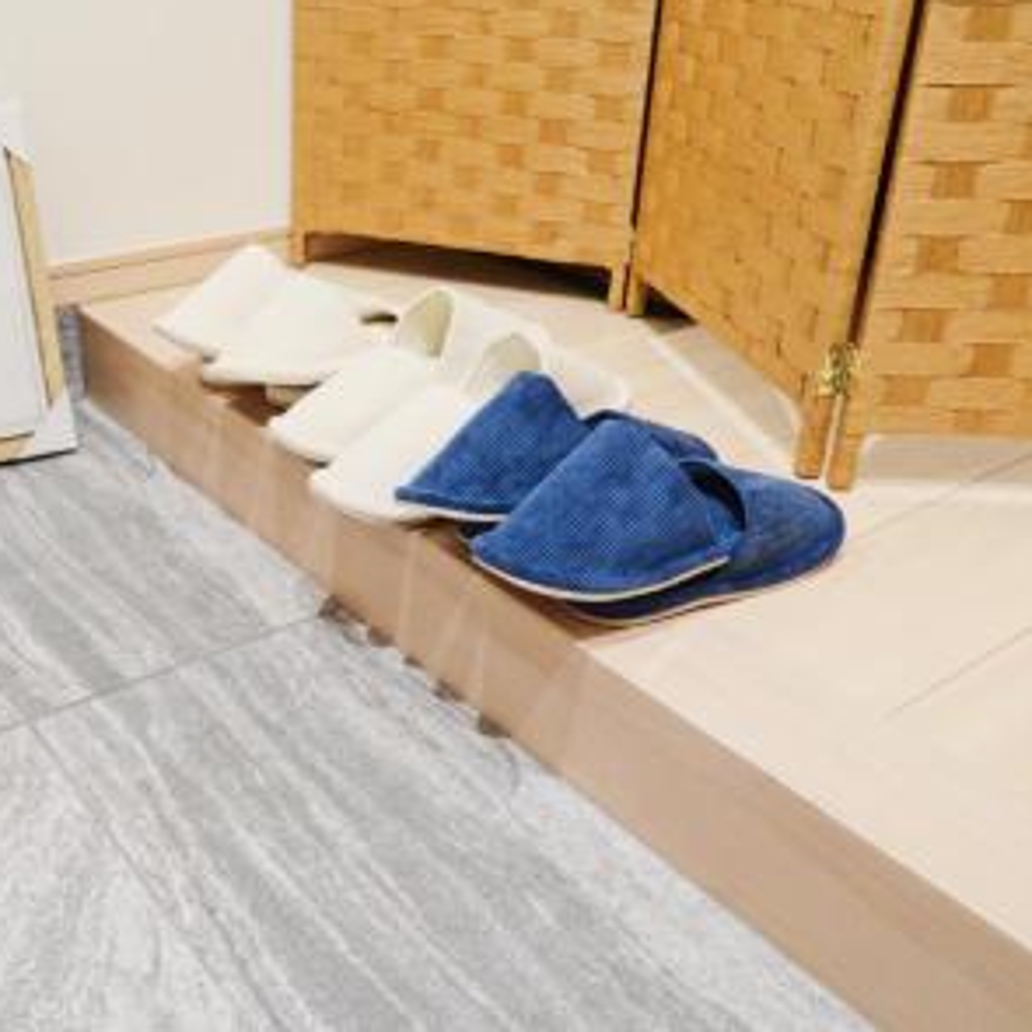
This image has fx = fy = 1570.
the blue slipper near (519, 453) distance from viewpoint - 110.4 centimeters.
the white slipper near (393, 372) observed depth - 125.5 centimeters.
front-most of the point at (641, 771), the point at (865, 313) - The point at (641, 771).
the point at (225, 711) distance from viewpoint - 117.2 centimeters.
